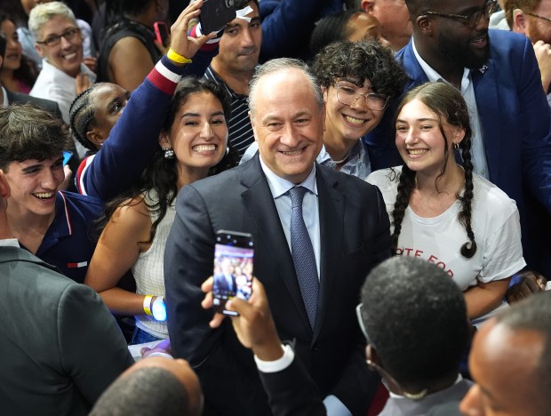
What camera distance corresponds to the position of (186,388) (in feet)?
6.03

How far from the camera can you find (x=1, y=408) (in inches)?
97.9

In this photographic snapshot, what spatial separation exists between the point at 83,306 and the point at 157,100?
108 cm

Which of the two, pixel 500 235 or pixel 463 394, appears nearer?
pixel 463 394

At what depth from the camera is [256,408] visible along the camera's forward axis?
2.75 meters

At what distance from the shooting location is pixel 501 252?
332cm

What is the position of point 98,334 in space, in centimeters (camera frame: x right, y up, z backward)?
(-53, -38, -251)

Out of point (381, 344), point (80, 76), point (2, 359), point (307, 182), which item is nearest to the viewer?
point (381, 344)

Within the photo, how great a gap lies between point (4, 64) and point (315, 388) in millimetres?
4064

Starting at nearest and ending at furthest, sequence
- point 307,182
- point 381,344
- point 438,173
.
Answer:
point 381,344, point 307,182, point 438,173

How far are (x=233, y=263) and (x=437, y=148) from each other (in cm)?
146

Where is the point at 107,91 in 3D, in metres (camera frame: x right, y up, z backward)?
(-0.82, 0.57, -4.10)

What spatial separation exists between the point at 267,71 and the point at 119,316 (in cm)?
128

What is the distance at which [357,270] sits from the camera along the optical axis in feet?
9.26

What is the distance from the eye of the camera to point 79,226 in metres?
3.48

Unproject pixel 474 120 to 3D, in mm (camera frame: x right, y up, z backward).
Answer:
(913, 402, -3854)

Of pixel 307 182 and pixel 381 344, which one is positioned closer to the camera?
pixel 381 344

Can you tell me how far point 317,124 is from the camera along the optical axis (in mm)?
2939

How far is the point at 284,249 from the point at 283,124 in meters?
0.44

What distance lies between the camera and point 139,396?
1.75 metres

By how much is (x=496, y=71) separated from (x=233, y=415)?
2005 millimetres

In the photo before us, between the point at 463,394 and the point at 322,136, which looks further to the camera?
the point at 322,136

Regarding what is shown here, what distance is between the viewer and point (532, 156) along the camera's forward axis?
387 cm
